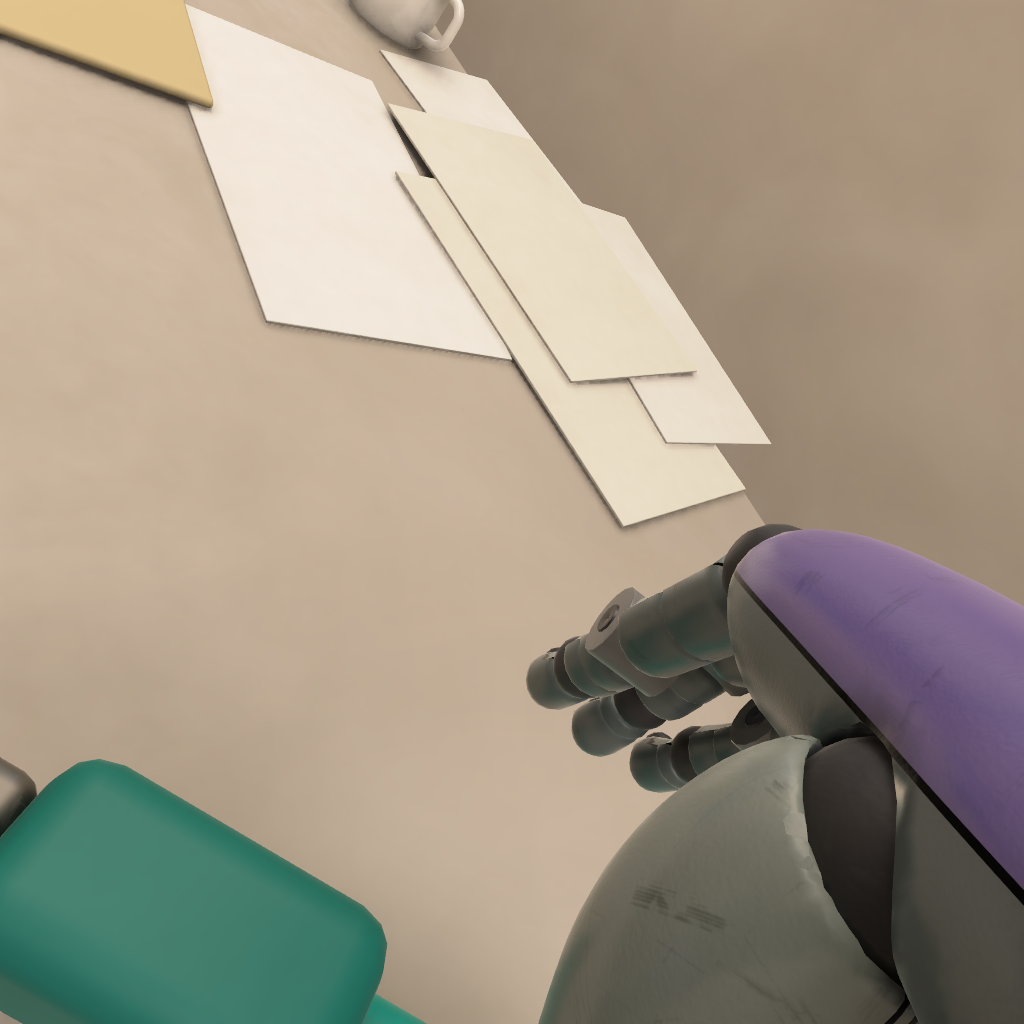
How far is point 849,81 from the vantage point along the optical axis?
1173mm

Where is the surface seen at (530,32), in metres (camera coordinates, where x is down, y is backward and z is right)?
(-0.872, -1.538, 0.034)

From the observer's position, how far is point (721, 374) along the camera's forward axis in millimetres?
935

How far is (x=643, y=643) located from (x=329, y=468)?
38.1cm

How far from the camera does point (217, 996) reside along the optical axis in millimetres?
210

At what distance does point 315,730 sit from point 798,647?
34.5 centimetres

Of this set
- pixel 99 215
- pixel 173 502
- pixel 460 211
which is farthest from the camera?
pixel 460 211

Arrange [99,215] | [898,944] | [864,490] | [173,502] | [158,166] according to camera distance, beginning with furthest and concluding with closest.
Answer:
[864,490] > [158,166] > [99,215] > [173,502] > [898,944]

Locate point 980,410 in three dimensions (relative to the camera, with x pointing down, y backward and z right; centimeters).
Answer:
(-13.2, -110.3, 61.1)

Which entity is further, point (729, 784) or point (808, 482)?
point (808, 482)

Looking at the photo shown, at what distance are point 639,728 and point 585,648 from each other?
0.034 metres

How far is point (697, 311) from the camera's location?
53.76 inches

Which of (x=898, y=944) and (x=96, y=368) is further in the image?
(x=96, y=368)

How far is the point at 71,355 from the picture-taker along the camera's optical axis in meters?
0.443

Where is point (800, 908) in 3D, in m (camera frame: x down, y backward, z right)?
(0.034, -0.072, 0.025)

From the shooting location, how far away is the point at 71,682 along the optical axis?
35.1 centimetres

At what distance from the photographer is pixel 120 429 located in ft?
1.427

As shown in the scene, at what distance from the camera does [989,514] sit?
1108 millimetres

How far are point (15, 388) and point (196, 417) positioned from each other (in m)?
0.088

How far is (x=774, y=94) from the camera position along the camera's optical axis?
124.6cm

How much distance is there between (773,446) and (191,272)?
3.209 feet

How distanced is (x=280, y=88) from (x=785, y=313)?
0.819 metres

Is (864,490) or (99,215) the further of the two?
(864,490)
